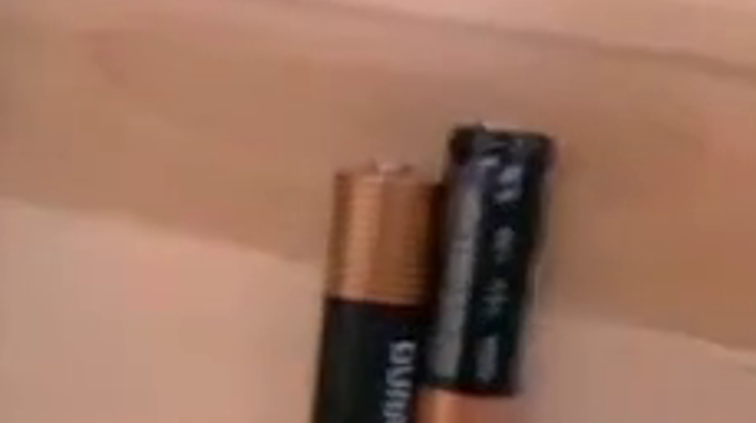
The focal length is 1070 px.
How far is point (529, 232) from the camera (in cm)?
13.4
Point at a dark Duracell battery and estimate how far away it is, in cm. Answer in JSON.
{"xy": [371, 342], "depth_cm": 13.7}
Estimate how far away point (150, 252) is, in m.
0.151
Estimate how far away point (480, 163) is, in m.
0.131
